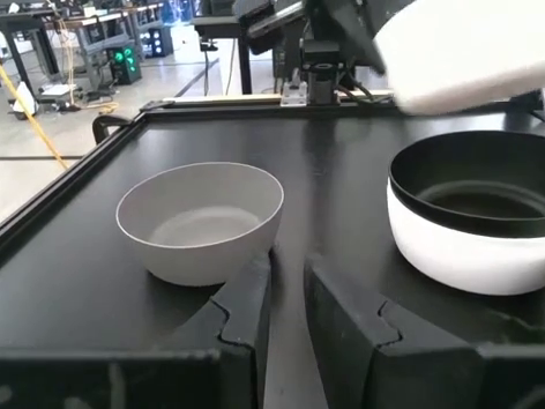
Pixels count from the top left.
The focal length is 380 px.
Query: Please tell me whether pixel (x=455, y=224) or the black bowl @ (x=505, y=185) is farther from the camera.
[A] pixel (x=455, y=224)
[B] the black bowl @ (x=505, y=185)
Result: B
Query: Which one's nearer, pixel (x=411, y=102) or the grey bowl @ (x=200, y=218)?
[A] the grey bowl @ (x=200, y=218)
[B] pixel (x=411, y=102)
Result: B
Query: What distance is pixel (x=83, y=253) from the camera at?
[A] 80 centimeters
[B] 40 centimeters
[C] 57 centimeters
Result: B
Query: how far the black bowl @ (x=505, y=185) from the grey bowl @ (x=200, y=218)
[A] 32 centimeters
[B] 15 centimeters
[C] 7 centimeters
Result: A
Query: Does the gap between the lens and pixel (x=405, y=195) exceed 40 centimeters?
[A] Yes
[B] No
Result: B
Query: what depth is pixel (x=32, y=247) at
[A] 29 centimeters
[B] 20 centimeters
[C] 41 centimeters
[D] 14 centimeters
Result: C
Query: Which is nearer to us in this shot, pixel (x=202, y=91) or pixel (x=519, y=60)?
[A] pixel (x=519, y=60)
[B] pixel (x=202, y=91)
Result: A
Query: what's the real distance pixel (x=519, y=60) to pixel (x=455, y=224)
[A] 17 centimeters
[B] 8 centimeters
[C] 12 centimeters
Result: C
